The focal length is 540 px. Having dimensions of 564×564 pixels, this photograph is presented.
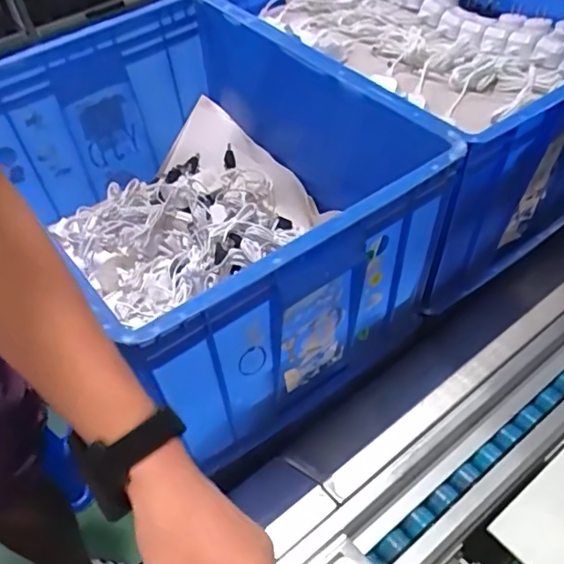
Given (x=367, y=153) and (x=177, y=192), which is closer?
(x=367, y=153)

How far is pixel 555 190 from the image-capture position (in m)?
0.822

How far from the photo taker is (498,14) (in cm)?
90.3

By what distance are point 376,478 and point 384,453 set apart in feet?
0.098

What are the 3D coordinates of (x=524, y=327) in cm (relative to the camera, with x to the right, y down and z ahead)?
(30.1, 5.8, 66.5)

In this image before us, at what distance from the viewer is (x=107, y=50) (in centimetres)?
81.7

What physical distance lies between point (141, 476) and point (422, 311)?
0.550 m

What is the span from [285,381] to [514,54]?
0.584 m

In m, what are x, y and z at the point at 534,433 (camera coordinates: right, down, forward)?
(0.293, 0.176, 0.606)

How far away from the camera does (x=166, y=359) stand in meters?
0.475

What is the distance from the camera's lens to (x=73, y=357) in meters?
0.348

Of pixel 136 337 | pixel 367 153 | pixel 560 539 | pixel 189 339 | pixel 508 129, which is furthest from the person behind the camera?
pixel 367 153

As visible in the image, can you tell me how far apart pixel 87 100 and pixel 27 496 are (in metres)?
0.558

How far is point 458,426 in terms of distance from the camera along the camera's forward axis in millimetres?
596

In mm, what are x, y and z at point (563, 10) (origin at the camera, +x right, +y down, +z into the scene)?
(405, -384, 828)

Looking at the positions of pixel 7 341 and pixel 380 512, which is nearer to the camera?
pixel 7 341

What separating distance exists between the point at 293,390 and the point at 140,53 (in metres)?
0.545

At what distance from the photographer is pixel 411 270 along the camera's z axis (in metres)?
0.676

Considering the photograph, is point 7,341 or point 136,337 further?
point 136,337

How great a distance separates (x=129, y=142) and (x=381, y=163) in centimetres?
43.2

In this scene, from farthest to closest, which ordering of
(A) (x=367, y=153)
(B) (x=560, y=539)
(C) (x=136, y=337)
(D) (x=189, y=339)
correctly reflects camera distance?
(A) (x=367, y=153) > (B) (x=560, y=539) > (D) (x=189, y=339) > (C) (x=136, y=337)

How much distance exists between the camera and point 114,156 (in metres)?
0.906

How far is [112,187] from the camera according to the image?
89.4 cm
